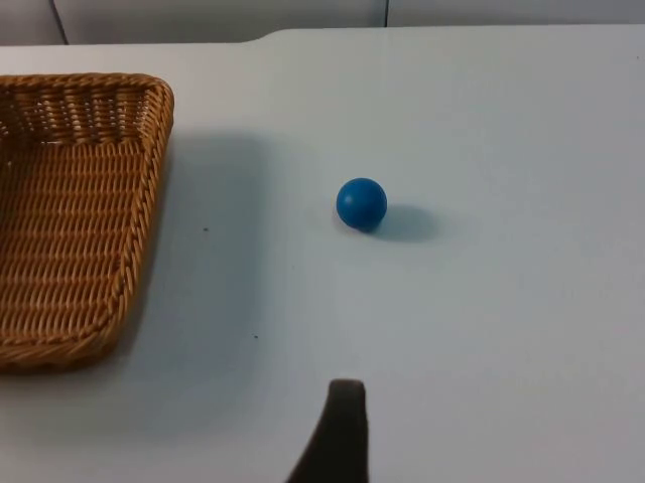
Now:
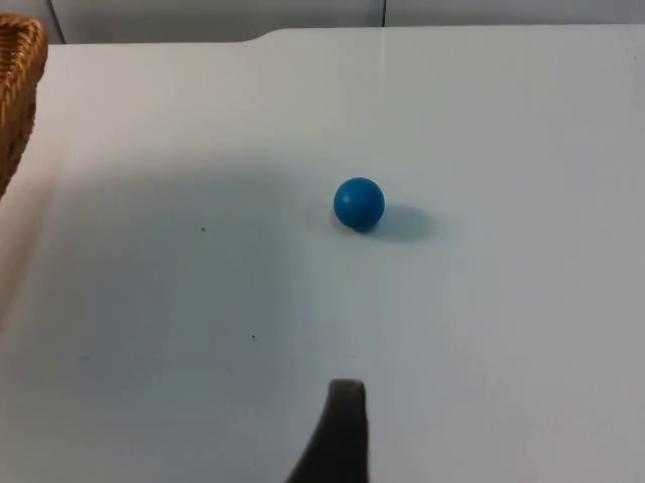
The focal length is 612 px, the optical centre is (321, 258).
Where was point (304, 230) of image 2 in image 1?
[307, 231]
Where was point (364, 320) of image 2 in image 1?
[366, 321]
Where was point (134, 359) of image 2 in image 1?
[135, 360]
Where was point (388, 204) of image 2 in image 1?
[391, 204]
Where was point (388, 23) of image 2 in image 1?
[391, 23]
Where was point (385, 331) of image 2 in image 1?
[387, 332]
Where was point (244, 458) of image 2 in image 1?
[245, 460]
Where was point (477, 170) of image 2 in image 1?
[480, 170]
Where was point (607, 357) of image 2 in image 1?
[611, 359]
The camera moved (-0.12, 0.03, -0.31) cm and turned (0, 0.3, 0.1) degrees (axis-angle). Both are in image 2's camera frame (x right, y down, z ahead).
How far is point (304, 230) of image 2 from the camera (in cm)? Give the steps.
Match in image 1: (307, 231)
Lens distortion: small
Corrected for the turn = (307, 231) rotated by (0, -0.3, -0.1) degrees = (304, 231)
Parallax in y = 231 - 230 = 1 px, too small to triangulate
Depth ≈ 52.7 cm
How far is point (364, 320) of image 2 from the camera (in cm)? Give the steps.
Match in image 1: (366, 321)
Lens distortion: small
Corrected for the turn = (366, 321) rotated by (0, -0.3, -0.1) degrees = (363, 321)
Parallax in x = 363 - 364 = -1 px, too small to triangulate
Depth ≈ 46.6 cm
